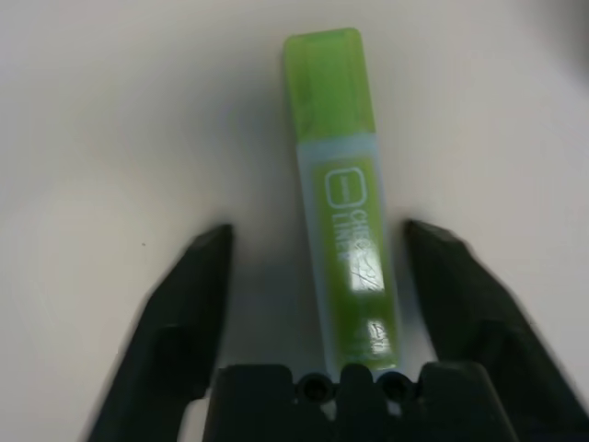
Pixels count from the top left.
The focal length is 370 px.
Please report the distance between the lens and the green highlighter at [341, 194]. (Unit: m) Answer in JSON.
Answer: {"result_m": 0.117}
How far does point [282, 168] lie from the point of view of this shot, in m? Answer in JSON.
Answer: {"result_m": 0.127}
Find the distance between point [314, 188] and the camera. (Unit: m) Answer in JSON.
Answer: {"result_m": 0.118}
